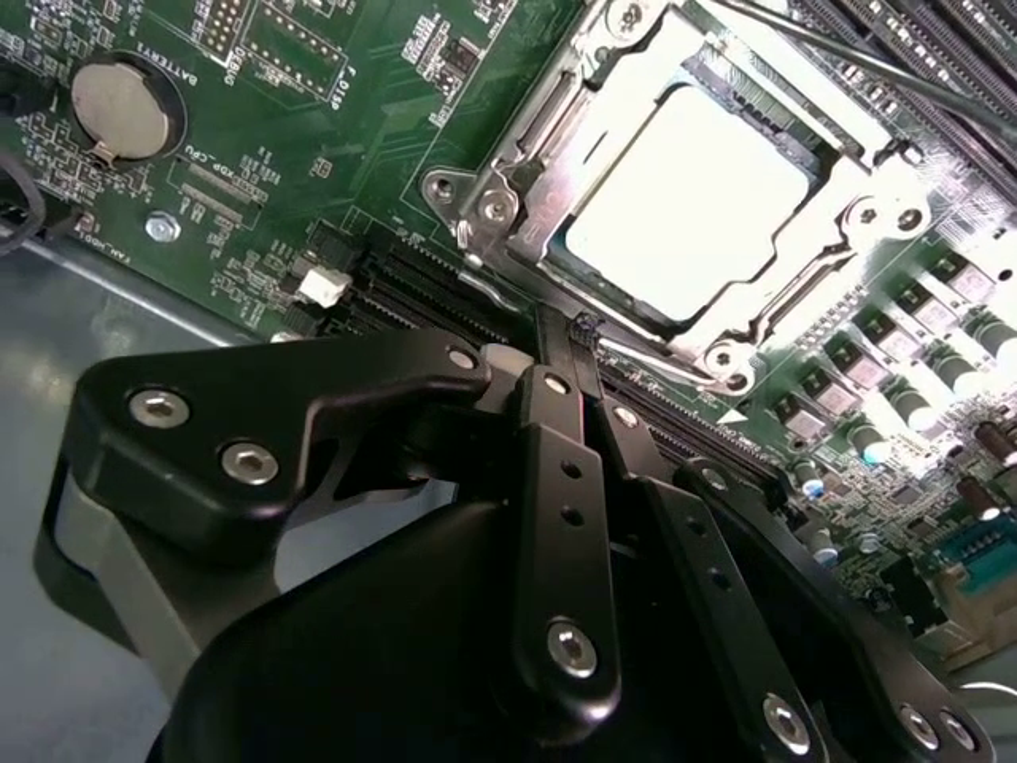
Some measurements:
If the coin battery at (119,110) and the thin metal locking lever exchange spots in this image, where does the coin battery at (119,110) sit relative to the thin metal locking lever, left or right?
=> right
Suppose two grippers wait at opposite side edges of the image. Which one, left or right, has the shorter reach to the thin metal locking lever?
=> right
